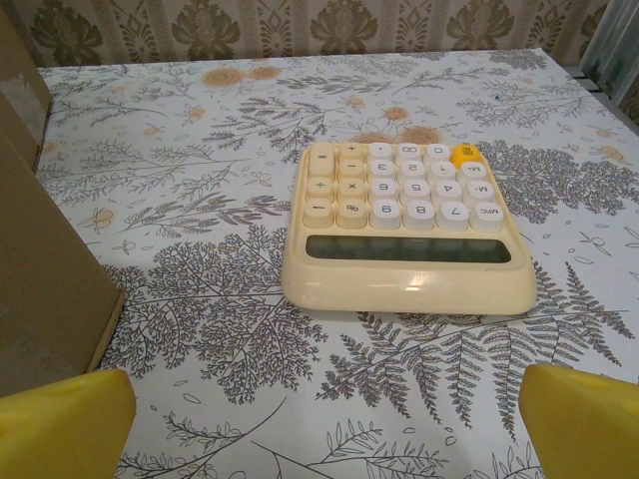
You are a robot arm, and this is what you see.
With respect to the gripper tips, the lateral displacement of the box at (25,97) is 22.3 centimetres left.
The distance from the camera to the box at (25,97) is 29.1 centimetres.
